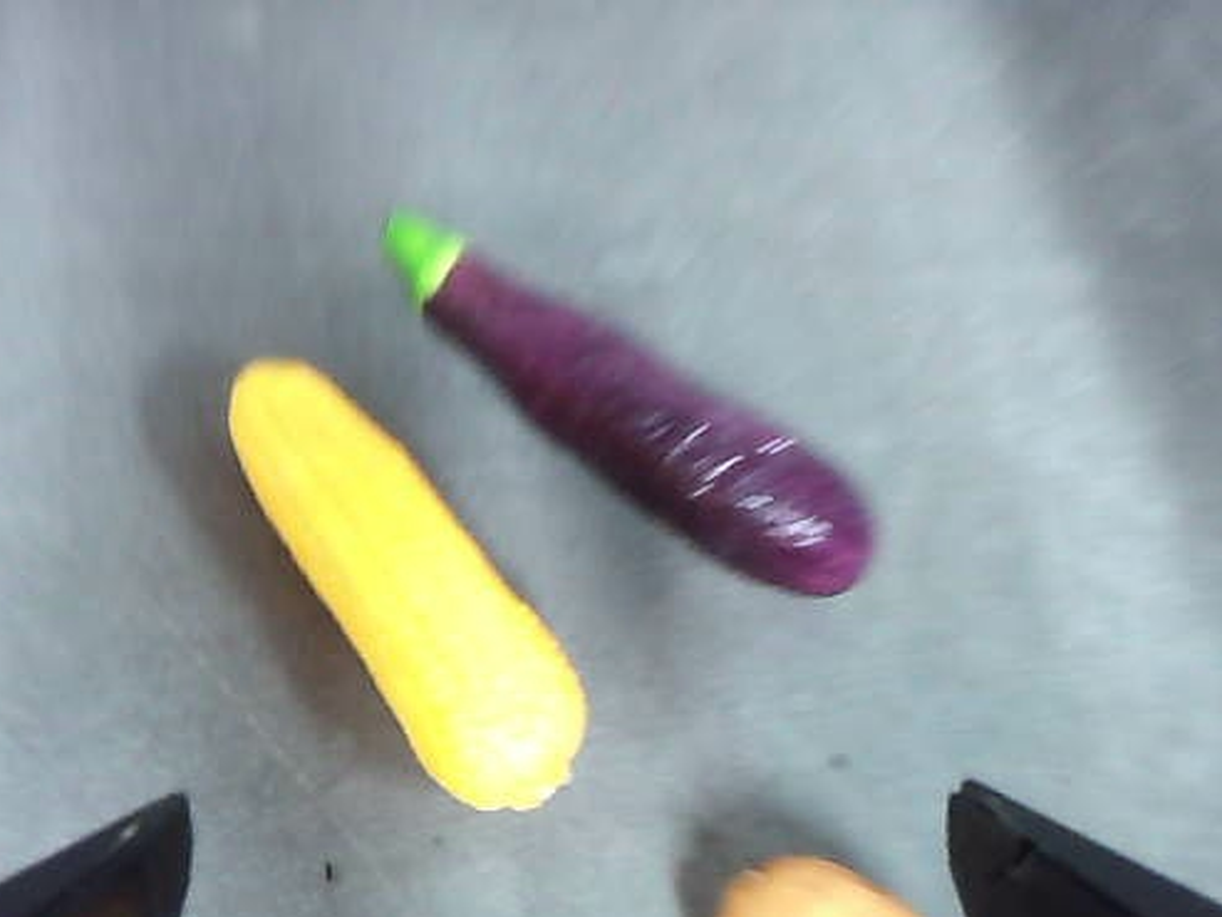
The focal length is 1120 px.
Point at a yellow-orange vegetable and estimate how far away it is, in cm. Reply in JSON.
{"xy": [482, 687], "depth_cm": 27.2}
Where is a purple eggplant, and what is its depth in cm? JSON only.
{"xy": [700, 459], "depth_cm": 30.7}
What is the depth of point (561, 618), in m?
0.325
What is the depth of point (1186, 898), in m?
0.101
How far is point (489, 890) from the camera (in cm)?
29.7
